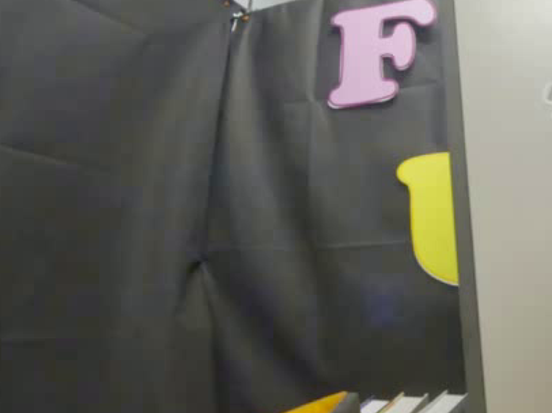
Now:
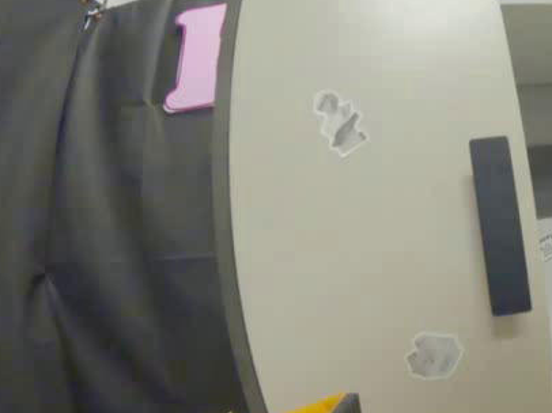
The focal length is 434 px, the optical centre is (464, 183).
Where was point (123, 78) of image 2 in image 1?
[281, 75]
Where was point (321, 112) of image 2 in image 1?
[551, 101]
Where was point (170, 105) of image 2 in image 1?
[335, 101]
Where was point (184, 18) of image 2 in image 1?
[340, 19]
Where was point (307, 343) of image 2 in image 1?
[536, 309]
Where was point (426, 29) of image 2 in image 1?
out of view
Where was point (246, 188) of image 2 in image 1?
[483, 169]
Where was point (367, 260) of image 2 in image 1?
out of view
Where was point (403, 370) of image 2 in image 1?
out of view
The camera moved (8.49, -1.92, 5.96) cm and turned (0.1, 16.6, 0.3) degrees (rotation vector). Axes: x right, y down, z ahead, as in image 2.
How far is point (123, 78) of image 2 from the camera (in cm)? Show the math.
Match in image 1: (281, 75)
Lens distortion: too large to triangulate
Estimated depth ≈ 81.7 cm
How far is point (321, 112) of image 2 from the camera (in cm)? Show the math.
Match in image 1: (551, 101)
Lens distortion: too large to triangulate
Estimated depth ≈ 35.0 cm
